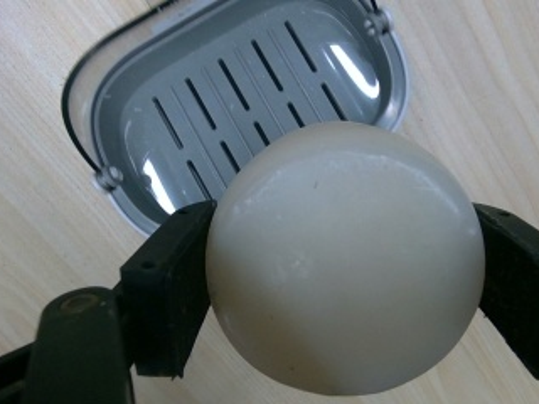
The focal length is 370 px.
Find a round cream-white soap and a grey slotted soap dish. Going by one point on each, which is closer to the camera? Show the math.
Round cream-white soap: at (347, 255), depth ~ 7.6 cm
Grey slotted soap dish: at (260, 91), depth ~ 15.5 cm
Comparison: 7.6 < 15.5
Answer: round cream-white soap
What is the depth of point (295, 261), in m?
0.08
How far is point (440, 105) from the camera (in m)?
0.20
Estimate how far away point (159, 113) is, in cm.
15.0
